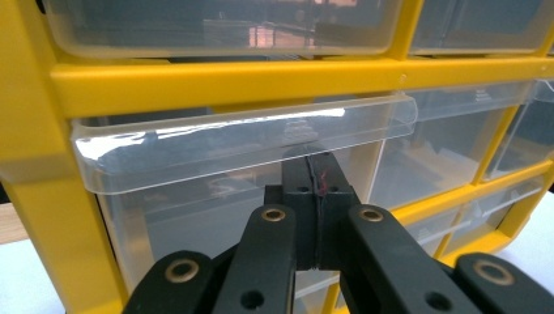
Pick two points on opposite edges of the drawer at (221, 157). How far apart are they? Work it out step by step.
Physical span ≈ 9.9 cm
Opposite edges: (100, 206), (372, 98)
Apparent span = √((372 − 100)² + (206 − 98)²) = 293 px
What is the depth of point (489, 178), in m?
0.218
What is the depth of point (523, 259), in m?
0.314
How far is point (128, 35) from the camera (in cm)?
7.3
